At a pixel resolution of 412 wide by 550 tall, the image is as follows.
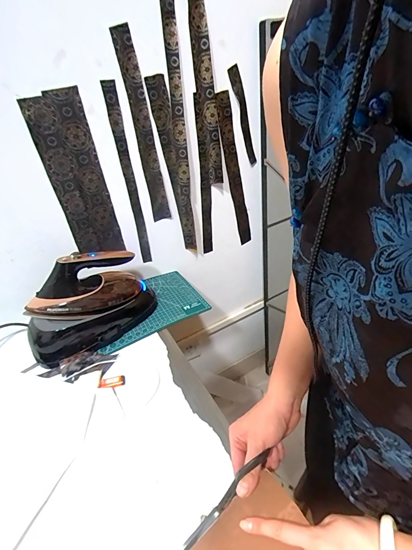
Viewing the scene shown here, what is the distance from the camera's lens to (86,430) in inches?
21.10

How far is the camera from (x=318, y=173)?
21.5cm

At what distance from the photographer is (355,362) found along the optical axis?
211 millimetres

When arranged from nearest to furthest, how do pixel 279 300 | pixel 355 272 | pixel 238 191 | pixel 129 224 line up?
1. pixel 355 272
2. pixel 129 224
3. pixel 238 191
4. pixel 279 300

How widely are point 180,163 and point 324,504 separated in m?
0.795

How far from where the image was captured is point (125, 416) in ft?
1.846

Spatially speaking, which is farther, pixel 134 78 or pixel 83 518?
pixel 134 78

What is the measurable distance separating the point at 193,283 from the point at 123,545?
705mm

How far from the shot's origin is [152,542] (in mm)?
413

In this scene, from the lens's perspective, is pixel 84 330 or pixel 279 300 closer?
pixel 84 330

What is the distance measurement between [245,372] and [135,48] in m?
1.288

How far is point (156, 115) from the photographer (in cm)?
71.6

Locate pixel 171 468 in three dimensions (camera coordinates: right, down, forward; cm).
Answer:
(-5.5, 31.0, 48.4)

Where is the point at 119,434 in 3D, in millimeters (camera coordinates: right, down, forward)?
(-154, 283, 536)

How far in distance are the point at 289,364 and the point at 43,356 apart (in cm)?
54.4

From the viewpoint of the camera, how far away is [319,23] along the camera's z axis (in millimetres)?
186

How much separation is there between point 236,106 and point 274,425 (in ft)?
2.515

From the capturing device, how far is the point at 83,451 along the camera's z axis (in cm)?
51.1

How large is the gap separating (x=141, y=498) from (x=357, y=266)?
47.1 centimetres

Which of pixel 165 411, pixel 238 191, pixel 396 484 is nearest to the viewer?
pixel 396 484

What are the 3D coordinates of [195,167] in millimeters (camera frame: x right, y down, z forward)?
(-28, -292, 818)

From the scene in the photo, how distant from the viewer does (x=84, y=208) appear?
0.726 m

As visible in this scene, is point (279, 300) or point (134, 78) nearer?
point (134, 78)
